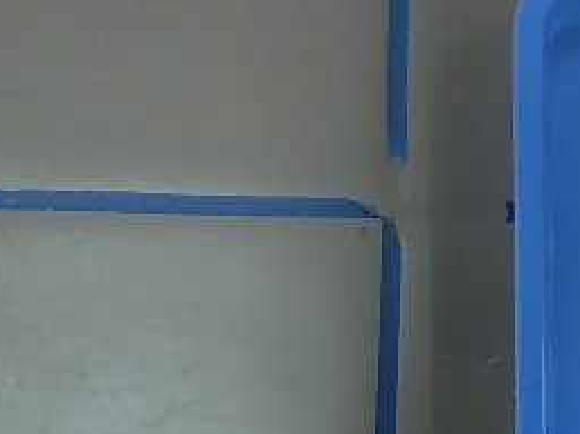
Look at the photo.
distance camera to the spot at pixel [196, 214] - 51.8 cm
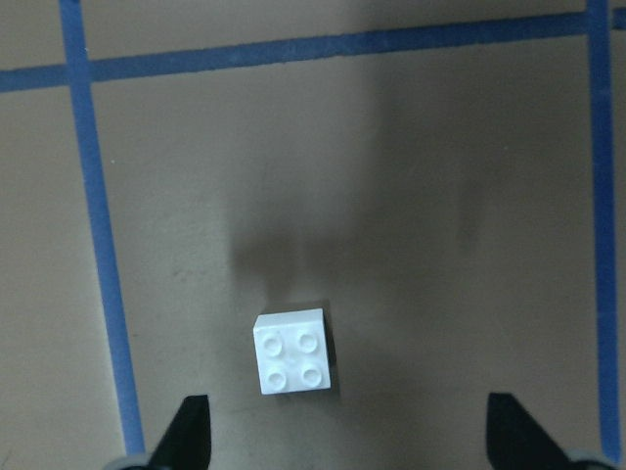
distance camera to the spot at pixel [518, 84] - 21.0 cm
